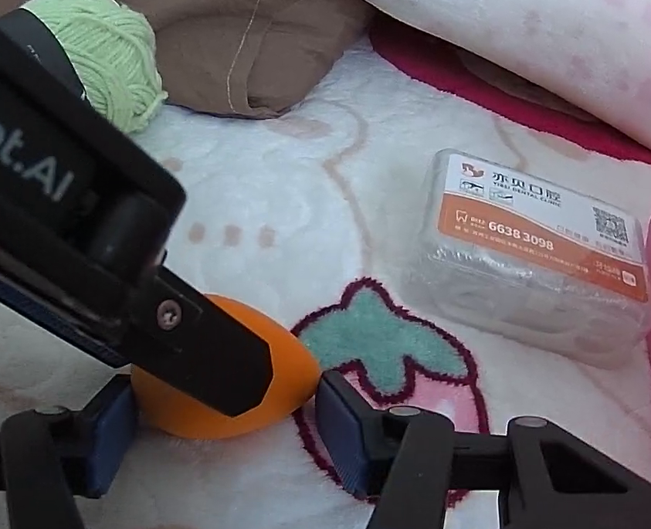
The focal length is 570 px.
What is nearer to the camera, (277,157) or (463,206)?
(463,206)

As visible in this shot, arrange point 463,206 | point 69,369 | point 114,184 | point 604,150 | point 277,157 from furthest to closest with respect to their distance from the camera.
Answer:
point 604,150, point 277,157, point 463,206, point 69,369, point 114,184

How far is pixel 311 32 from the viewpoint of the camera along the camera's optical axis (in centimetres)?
28.7

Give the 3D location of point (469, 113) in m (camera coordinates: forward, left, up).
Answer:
(0.289, -0.077, 0.078)

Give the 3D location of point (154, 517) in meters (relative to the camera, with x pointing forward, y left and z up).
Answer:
(0.130, 0.041, -0.064)

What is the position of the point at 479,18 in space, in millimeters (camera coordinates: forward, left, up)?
(262, -81, 120)

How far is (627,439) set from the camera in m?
0.164

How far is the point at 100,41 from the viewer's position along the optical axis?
0.681 ft

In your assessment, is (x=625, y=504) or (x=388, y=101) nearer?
(x=625, y=504)

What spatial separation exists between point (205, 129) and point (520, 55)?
166mm

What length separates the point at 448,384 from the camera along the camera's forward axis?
0.564ft

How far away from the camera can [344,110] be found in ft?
0.938

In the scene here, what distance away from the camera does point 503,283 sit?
7.02 inches

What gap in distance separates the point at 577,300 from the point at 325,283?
86mm

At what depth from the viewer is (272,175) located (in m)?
0.240

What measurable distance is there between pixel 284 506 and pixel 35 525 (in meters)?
0.089

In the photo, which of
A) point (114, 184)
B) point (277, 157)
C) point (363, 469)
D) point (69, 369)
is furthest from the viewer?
point (277, 157)

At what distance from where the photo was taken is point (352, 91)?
11.99 inches

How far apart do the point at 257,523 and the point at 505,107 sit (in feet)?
0.823

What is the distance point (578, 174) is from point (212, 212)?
0.580ft

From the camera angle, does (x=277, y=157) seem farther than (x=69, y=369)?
Yes

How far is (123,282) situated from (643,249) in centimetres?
19.6

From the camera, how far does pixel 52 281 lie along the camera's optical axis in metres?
0.056
